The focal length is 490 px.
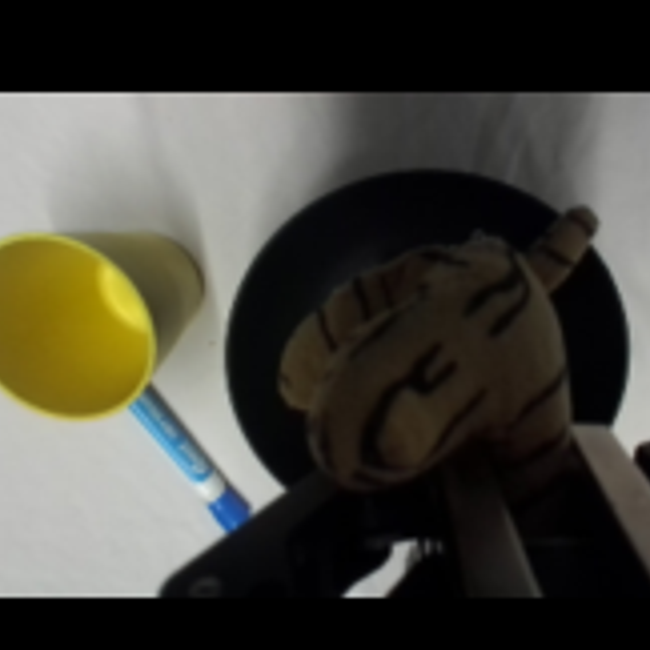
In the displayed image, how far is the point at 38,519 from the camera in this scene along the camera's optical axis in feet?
1.116

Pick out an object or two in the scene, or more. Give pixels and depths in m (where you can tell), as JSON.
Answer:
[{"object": "black bowl", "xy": [274, 318], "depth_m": 0.238}, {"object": "yellow cup", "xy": [54, 322], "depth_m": 0.252}, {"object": "tiger", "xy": [435, 367]}, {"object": "blue pen", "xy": [186, 455], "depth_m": 0.293}]

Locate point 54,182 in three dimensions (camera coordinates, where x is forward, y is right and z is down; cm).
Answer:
(27.2, -13.9, -7.3)

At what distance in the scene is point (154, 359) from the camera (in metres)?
0.206

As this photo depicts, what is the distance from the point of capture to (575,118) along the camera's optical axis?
0.746 ft

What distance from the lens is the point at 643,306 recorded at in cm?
24.6

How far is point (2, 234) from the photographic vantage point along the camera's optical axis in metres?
0.284

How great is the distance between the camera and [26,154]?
270 millimetres

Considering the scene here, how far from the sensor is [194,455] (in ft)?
0.973

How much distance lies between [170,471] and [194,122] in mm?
206

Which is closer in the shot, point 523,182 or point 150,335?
point 150,335

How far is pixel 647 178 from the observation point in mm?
230

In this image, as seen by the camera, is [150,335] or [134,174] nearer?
[150,335]

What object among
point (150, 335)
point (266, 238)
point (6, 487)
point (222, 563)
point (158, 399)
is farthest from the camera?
point (6, 487)

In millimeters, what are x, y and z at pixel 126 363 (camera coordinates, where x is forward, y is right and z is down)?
(258, -100, 20)

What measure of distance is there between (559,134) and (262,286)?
0.160m

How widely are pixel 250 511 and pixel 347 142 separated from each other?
0.229m
